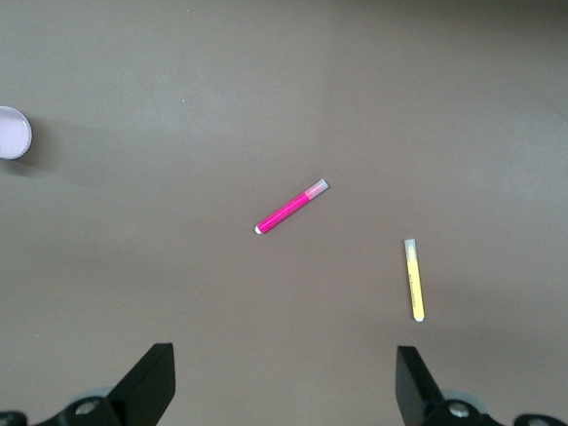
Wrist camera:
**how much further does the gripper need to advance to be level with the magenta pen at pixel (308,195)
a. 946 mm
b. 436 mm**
b.

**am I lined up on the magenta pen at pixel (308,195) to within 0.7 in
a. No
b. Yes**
a.

